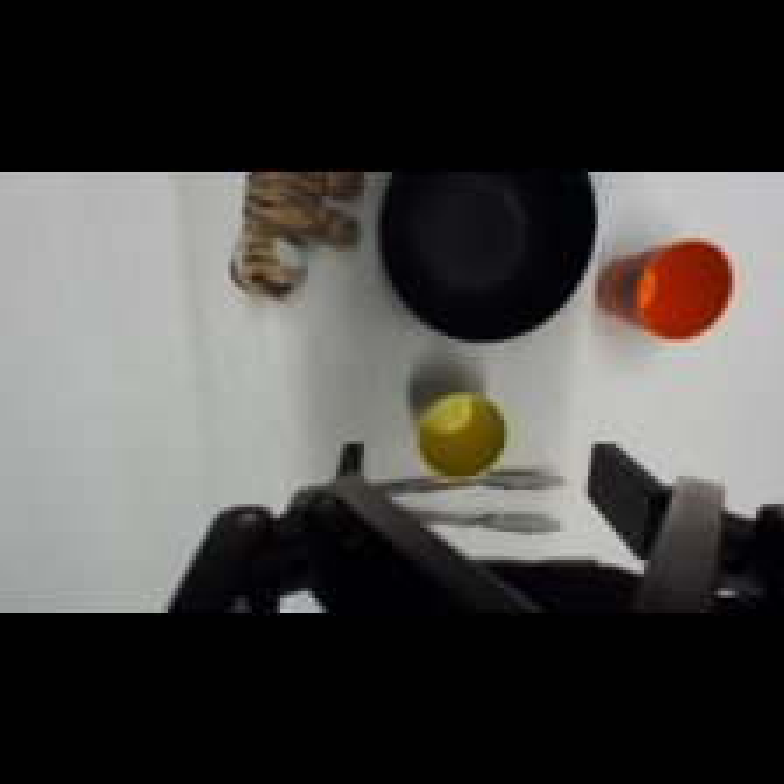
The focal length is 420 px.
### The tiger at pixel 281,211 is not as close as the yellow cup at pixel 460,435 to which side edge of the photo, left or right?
right

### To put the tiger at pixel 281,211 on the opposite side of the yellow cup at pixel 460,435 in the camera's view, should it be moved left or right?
right

